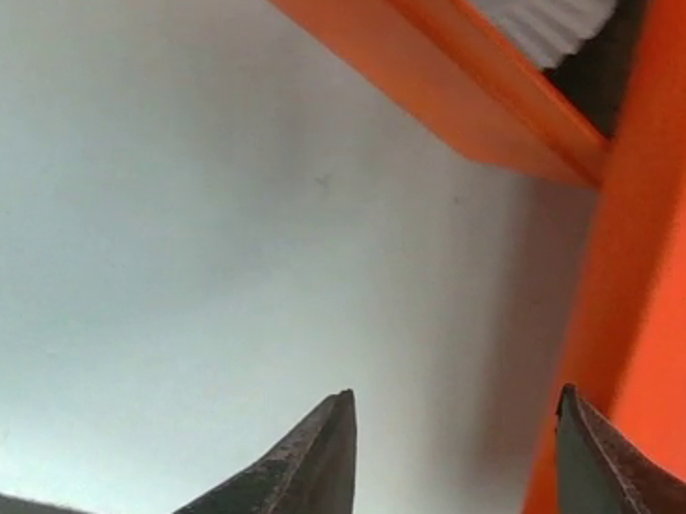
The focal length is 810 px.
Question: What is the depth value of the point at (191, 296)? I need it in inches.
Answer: Approx. 7.0 inches.

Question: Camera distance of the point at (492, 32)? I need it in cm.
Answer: Approx. 12.4 centimeters.

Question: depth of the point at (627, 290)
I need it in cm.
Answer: Approx. 14.3 centimeters.

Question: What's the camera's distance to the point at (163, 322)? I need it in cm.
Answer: Approx. 17.7 centimeters.

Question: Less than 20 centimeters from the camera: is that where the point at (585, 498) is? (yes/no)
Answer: Yes.

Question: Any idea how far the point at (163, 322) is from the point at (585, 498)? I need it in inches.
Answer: Approx. 4.1 inches.

